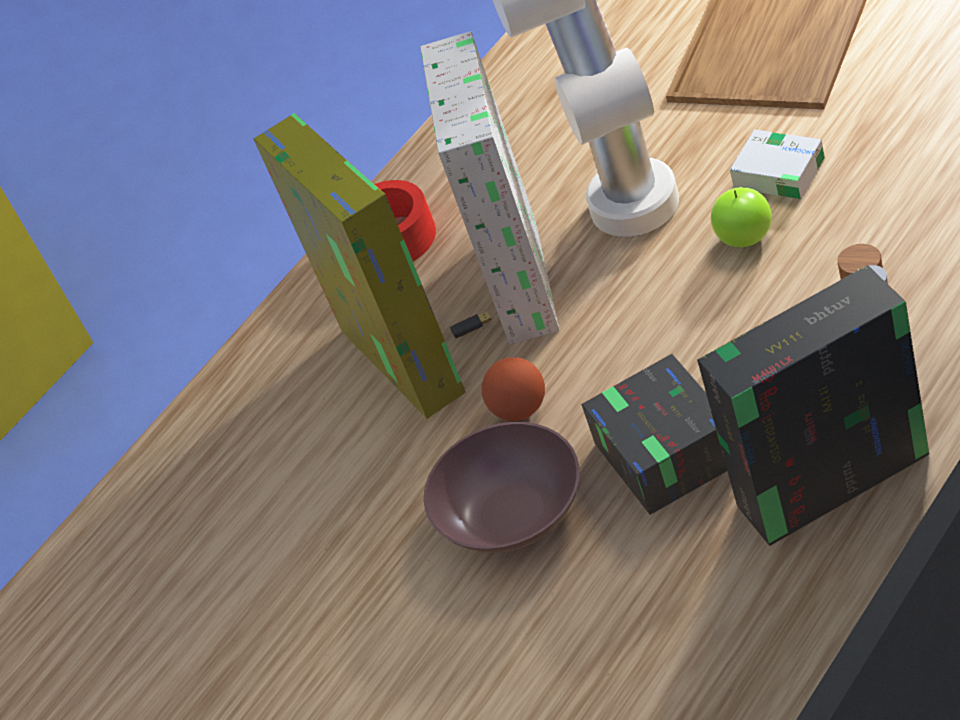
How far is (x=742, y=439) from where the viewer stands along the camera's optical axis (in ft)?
5.583

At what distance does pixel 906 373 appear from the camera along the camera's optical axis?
5.730 feet

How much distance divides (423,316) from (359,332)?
144 millimetres

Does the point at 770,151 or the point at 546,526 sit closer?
the point at 546,526

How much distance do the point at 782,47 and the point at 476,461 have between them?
701 millimetres

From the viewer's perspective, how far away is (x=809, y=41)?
7.548 ft

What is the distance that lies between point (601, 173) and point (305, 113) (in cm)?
166.8

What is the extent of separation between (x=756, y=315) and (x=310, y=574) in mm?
541

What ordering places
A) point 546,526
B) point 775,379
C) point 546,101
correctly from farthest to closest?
point 546,101
point 546,526
point 775,379

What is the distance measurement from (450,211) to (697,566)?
632 millimetres

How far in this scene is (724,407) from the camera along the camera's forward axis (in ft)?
5.580

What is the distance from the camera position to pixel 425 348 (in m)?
1.990

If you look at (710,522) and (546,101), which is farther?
(546,101)

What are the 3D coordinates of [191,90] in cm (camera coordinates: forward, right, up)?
(385.9, -58.3, 54.5)

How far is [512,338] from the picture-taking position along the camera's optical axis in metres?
2.083

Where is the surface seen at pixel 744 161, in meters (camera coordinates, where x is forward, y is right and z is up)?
(2.146, 0.297, 0.223)

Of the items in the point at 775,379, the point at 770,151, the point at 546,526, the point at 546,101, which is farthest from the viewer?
the point at 546,101

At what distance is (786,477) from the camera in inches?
69.33

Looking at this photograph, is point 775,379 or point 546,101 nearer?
point 775,379

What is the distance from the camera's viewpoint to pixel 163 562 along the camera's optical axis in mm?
2007

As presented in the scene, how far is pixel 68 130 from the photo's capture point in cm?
387.8

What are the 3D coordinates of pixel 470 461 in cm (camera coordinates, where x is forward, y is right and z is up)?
(195.3, -1.0, -10.4)

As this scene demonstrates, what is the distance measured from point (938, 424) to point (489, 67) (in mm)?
847
